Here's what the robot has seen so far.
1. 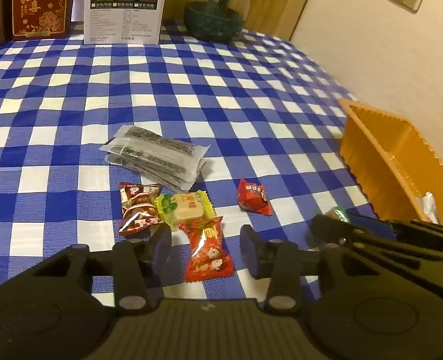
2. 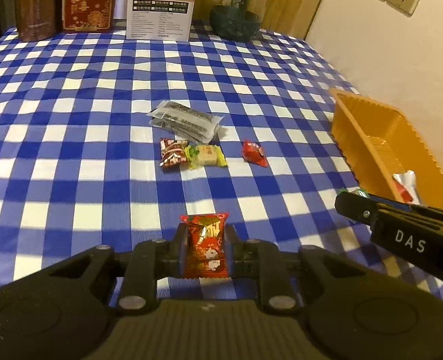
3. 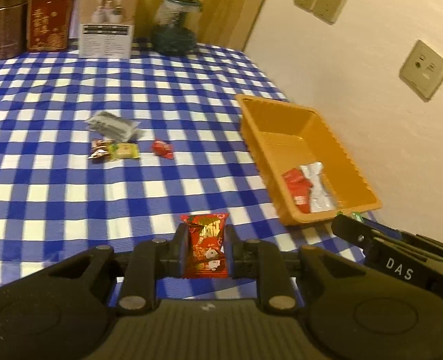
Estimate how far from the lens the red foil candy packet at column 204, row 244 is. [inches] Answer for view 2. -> around 5.5 in
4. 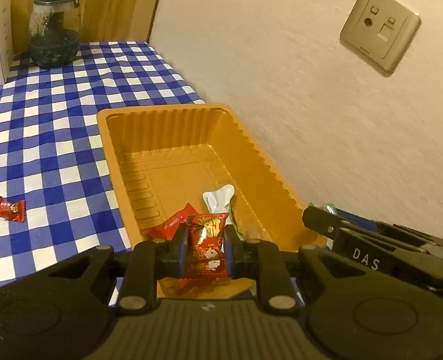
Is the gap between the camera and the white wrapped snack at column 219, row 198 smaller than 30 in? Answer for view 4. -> yes
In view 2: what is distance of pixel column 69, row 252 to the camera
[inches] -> around 7.4 in
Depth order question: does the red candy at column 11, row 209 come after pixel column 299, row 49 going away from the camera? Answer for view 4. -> no
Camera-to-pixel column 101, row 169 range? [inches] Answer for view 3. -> around 13.5 in
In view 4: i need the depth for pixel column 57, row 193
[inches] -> around 11.2 in
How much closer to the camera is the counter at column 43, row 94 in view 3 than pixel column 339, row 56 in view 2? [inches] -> 8.3 in
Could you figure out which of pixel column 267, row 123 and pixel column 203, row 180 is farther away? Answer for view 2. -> pixel column 267, row 123
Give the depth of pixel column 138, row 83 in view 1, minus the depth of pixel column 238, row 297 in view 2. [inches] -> 3.8 in
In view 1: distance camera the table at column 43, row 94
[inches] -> around 9.5 in
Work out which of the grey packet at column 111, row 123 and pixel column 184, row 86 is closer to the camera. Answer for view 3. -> the grey packet at column 111, row 123
